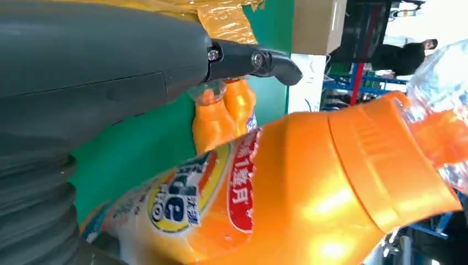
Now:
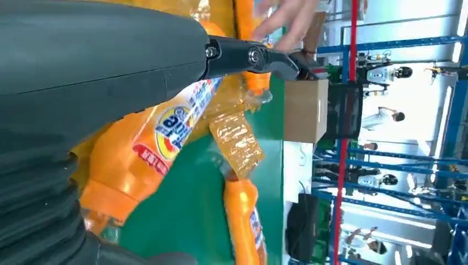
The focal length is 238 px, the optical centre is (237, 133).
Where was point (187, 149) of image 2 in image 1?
hidden
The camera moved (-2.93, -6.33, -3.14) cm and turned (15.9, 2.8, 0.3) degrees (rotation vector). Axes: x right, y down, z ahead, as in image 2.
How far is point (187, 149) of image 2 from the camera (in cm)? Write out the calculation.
Same point in image 1: hidden, so can't triangulate
Depth by eye ~ 39.2 cm
